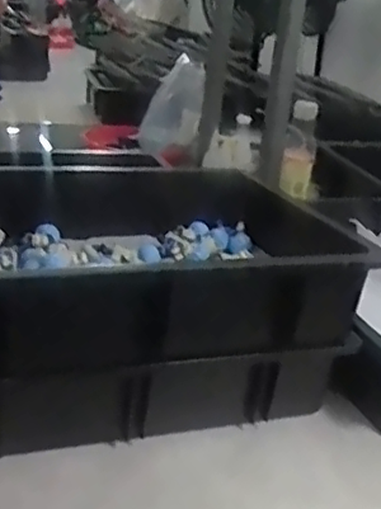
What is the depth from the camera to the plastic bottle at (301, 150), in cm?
129.1
